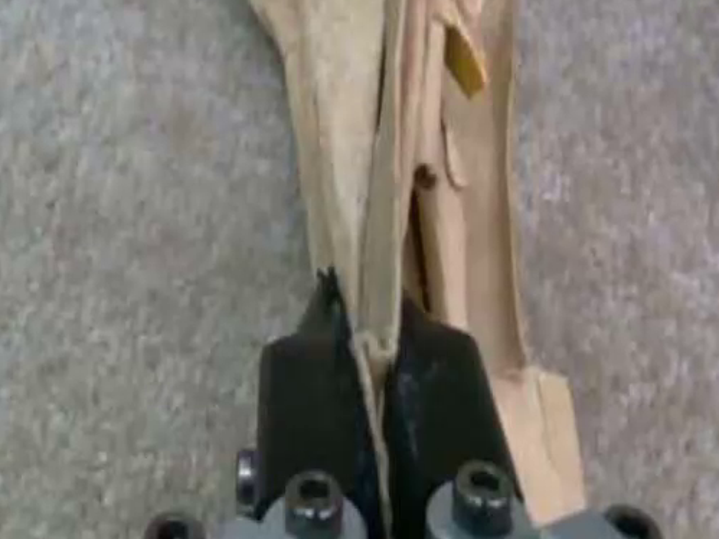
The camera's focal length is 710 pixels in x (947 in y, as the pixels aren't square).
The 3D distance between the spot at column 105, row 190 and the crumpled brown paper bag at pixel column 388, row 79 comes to 6.6 cm.
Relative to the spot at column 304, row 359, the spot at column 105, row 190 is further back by 3.8 cm.
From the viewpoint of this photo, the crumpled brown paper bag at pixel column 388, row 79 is 13.2 cm away.
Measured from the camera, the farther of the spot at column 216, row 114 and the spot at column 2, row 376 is the spot at column 216, row 114.
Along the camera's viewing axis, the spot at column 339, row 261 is 13.0 cm out.
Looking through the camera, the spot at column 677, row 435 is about 16.6 cm away.
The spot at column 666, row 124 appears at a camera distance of 19.5 cm.
